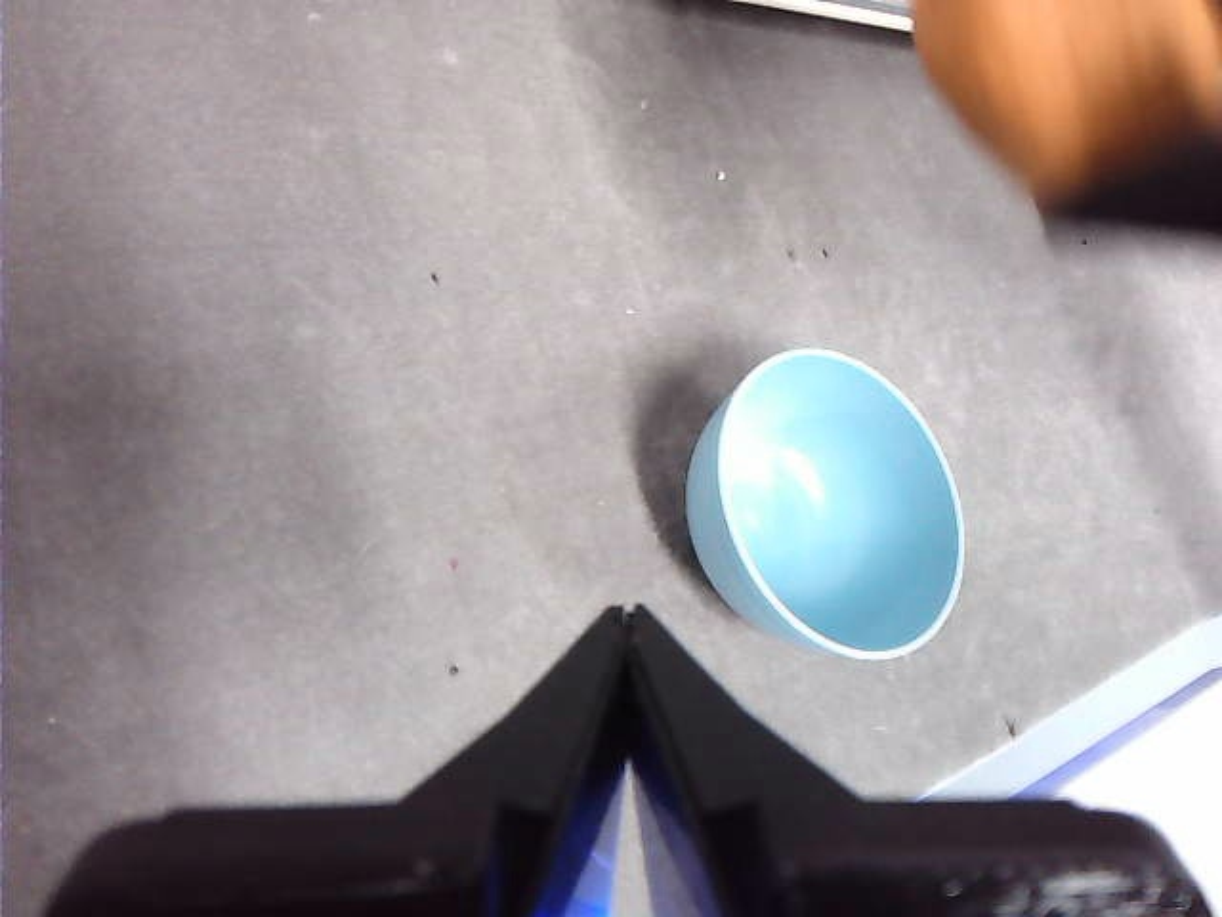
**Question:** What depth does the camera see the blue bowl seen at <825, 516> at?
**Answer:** 38.3 centimeters

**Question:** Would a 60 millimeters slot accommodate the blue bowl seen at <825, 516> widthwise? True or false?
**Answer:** False

